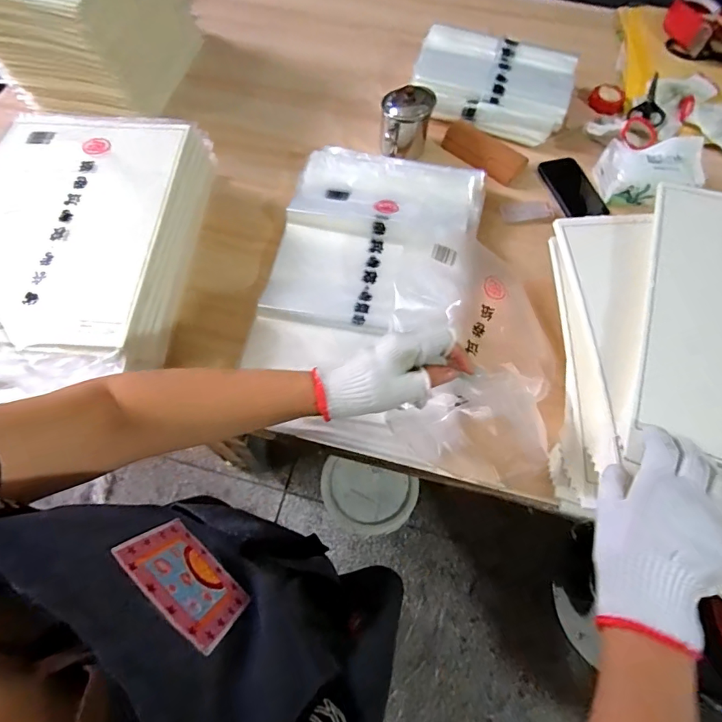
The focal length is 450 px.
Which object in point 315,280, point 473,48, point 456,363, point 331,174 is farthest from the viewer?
point 473,48

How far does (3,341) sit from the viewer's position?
1.710ft

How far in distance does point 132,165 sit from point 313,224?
0.27 meters

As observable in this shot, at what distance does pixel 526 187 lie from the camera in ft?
2.61

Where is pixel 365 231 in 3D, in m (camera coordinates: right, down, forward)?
(0.007, -0.208, 0.720)

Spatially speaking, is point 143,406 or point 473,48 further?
point 473,48

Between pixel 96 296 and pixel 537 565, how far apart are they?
1280 mm

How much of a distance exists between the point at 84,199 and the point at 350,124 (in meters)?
0.48

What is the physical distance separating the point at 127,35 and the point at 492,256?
722 millimetres

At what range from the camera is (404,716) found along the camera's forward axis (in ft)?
3.74

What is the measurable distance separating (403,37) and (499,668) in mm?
1547

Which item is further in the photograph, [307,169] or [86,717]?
[307,169]

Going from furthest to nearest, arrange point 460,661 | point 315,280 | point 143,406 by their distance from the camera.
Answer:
point 460,661 → point 315,280 → point 143,406

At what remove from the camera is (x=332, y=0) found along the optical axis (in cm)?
102.1

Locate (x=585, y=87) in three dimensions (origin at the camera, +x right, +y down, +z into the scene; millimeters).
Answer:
(467, -569, 931)

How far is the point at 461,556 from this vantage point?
1.30 metres

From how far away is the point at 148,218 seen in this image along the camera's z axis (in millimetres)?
594

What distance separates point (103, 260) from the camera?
566 mm

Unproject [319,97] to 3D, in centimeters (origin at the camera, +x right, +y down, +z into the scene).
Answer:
(-8.2, -52.1, 88.6)

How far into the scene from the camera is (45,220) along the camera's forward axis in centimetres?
59.5

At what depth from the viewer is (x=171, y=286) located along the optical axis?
24.08 inches

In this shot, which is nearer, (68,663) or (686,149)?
(68,663)

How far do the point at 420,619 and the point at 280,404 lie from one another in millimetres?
1081
